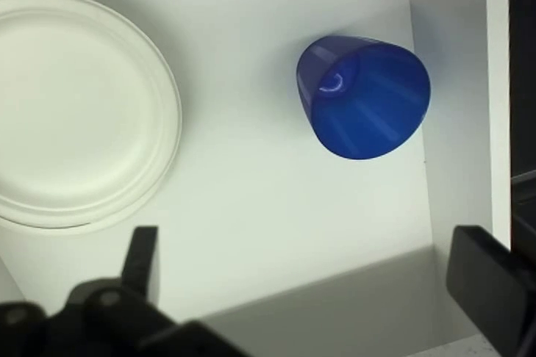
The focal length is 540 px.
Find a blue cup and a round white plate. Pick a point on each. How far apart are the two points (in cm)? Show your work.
Blue cup: pixel (364, 86), depth: about 33.4 cm
Round white plate: pixel (47, 97), depth: about 37.9 cm
Gap in the image plane: about 20.9 cm
Depth gap = 37.9 - 33.4 = 4.5 cm
Straight-line distance = sqrt(gap in the image plane^2 + depth gap^2) = sqrt(20.9^2 + 4.5^2) = 21.4 cm
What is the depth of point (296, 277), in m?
0.498
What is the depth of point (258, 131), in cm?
42.9
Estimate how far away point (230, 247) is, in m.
0.477
